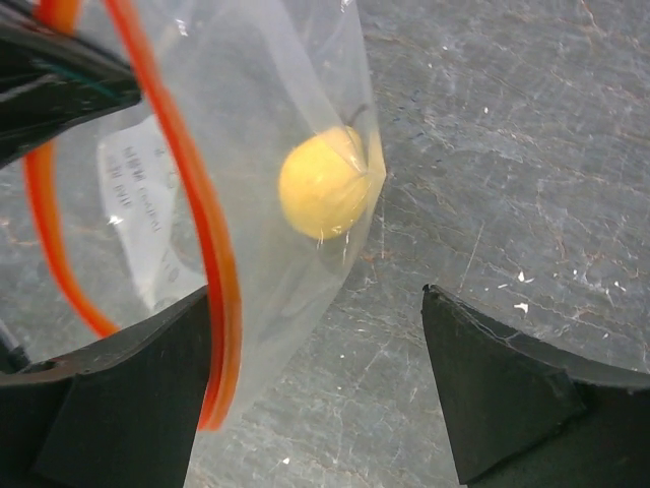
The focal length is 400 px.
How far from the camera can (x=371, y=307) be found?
34.4 centimetres

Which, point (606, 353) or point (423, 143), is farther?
point (423, 143)

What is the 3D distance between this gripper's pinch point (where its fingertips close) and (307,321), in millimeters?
207

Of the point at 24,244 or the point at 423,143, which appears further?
the point at 24,244

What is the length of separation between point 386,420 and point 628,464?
0.949 ft

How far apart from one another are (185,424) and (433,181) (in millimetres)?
305

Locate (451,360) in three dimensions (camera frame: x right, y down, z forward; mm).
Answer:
(37, 34, 116)

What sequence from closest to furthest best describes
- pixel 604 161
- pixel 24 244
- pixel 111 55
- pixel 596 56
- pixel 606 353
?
pixel 111 55 → pixel 606 353 → pixel 604 161 → pixel 596 56 → pixel 24 244

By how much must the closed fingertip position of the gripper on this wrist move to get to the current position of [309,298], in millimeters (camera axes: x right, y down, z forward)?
(-12, 30, 205)

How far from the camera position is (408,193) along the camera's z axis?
36.2 cm

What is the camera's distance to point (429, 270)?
343mm

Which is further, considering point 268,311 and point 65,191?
point 65,191

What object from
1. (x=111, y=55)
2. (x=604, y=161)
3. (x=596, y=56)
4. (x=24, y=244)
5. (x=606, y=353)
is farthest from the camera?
(x=24, y=244)

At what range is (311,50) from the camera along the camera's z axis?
0.408 meters

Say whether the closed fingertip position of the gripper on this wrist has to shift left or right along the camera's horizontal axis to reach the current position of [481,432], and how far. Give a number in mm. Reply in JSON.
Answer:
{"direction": "right", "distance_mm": 39}

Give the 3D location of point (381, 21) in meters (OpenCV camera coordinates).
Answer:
(0.059, -0.233, 0.411)

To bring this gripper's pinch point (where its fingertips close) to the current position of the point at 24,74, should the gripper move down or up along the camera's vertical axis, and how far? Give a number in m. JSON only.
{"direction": "up", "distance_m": 0.068}

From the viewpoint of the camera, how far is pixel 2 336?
396 millimetres

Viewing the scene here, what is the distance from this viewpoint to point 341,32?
1.356 feet

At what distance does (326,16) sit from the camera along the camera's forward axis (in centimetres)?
41.8

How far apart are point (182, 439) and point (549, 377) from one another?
0.312 feet

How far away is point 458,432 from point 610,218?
30.6 cm

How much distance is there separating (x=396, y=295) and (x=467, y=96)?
0.202 m

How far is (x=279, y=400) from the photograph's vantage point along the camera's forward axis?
33.8 centimetres

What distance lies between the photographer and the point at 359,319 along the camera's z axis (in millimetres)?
343

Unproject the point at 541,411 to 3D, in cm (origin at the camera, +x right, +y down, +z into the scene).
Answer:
(3.8, 2.9, 6.8)

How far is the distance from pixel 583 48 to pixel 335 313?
33.8 centimetres
